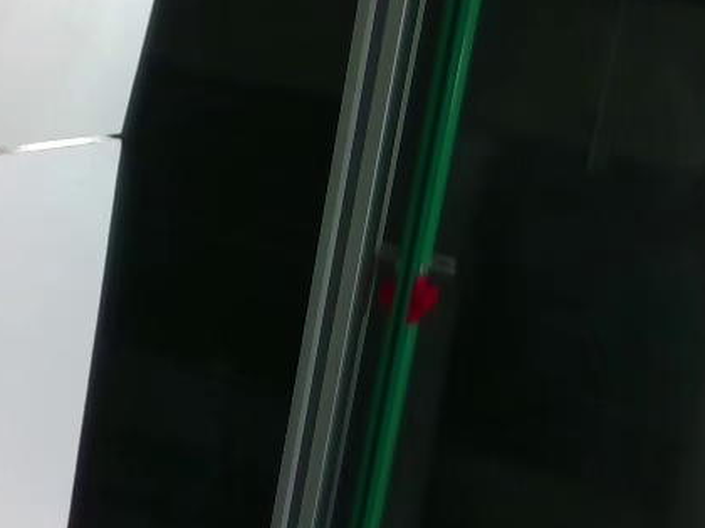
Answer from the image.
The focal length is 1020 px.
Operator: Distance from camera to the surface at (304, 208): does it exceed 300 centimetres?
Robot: nope
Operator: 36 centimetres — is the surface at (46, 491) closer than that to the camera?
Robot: nope
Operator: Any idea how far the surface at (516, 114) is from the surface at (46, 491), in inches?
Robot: Approximately 54.9 inches.
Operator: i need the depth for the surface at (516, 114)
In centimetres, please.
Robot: It's 201.4 centimetres away.
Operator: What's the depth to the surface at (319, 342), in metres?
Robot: It's roughly 2.104 metres from the lens.
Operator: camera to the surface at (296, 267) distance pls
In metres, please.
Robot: Depth: 2.148 metres.
